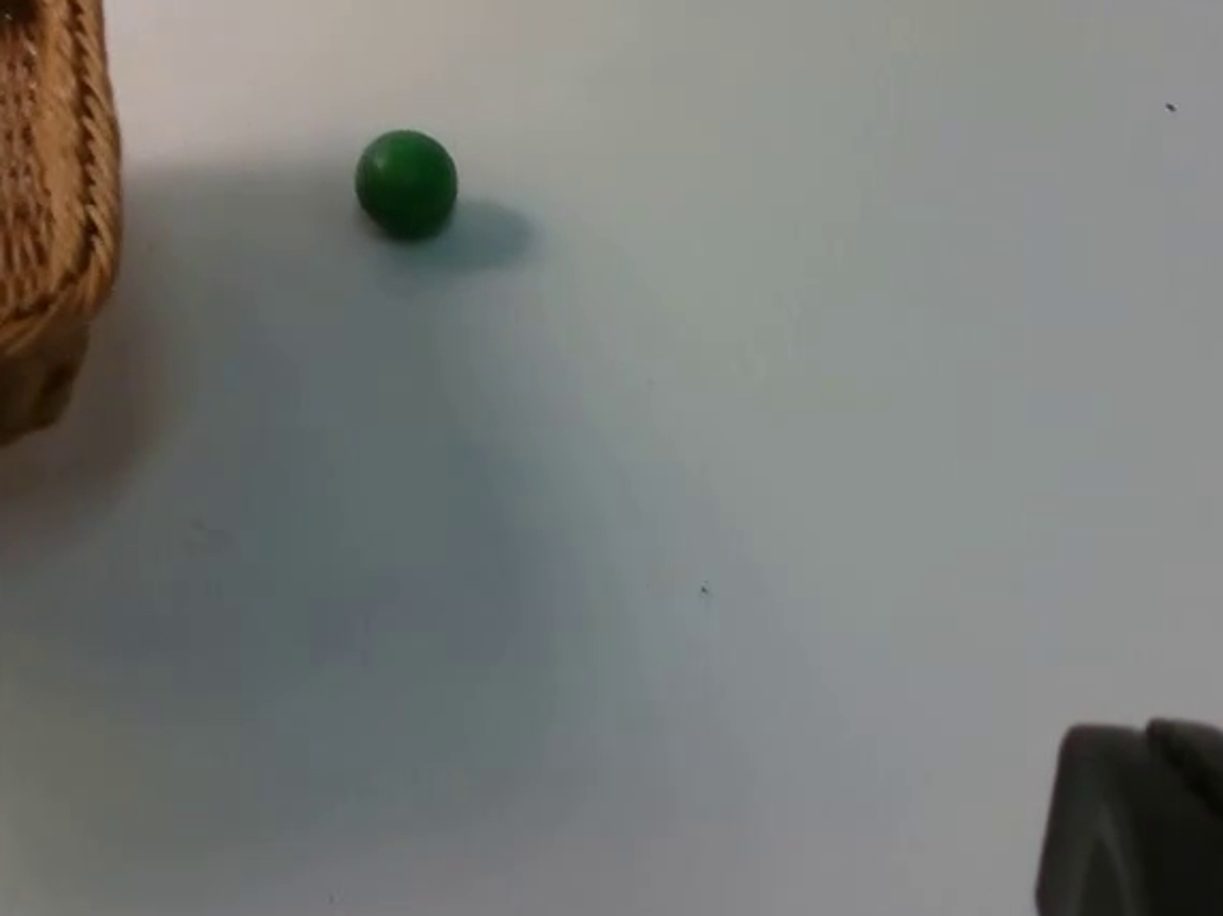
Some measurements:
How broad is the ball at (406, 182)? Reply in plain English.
Somewhere near 1.7 inches.

